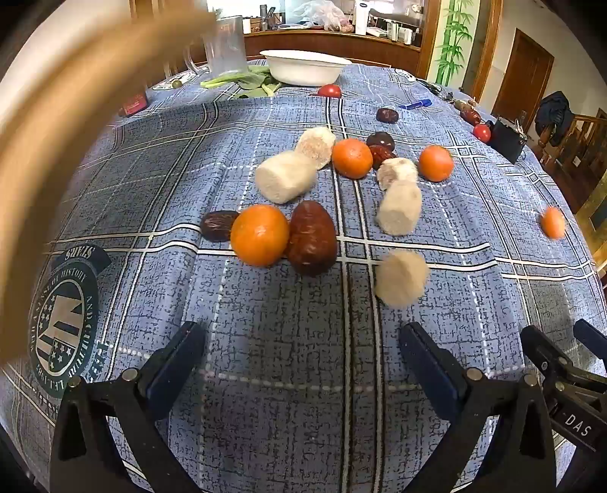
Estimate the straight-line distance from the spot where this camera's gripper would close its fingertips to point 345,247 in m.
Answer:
0.05

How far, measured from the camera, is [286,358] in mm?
105

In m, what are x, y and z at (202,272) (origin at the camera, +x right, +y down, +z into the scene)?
(-0.060, 0.010, 0.130)

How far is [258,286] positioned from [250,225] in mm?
34

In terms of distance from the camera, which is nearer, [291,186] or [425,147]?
[291,186]

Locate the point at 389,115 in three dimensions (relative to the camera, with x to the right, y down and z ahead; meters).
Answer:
(0.105, -0.169, 0.231)

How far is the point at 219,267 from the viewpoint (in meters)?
0.13

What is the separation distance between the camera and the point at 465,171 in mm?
195

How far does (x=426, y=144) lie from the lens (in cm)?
21.3

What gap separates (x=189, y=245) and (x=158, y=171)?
11.6cm

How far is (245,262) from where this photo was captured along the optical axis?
125mm

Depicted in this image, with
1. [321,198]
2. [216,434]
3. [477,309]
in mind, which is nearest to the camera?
[216,434]

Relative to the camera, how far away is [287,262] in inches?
5.29

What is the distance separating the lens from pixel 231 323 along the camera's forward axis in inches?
4.49

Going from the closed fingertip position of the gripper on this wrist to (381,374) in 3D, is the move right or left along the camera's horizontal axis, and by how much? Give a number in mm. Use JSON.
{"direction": "right", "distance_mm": 39}

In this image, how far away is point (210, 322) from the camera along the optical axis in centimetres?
11.4

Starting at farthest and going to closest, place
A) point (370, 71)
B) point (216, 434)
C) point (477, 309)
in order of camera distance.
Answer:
point (370, 71) > point (477, 309) > point (216, 434)

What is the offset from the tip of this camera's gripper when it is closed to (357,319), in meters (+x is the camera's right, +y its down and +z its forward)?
(0.029, -0.001, -0.015)

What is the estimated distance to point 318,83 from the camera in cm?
29.5

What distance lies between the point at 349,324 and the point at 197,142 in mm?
230

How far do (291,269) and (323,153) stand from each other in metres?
0.10

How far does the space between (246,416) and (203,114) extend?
32.1 cm

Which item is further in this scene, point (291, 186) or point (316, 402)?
point (291, 186)

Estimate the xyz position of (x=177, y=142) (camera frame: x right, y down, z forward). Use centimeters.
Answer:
(-14.3, -12.9, 21.6)

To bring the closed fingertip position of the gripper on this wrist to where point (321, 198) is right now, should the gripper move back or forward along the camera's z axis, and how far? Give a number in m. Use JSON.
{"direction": "forward", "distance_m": 0.032}

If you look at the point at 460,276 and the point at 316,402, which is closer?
the point at 316,402

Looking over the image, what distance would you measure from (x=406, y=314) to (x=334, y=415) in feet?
0.21
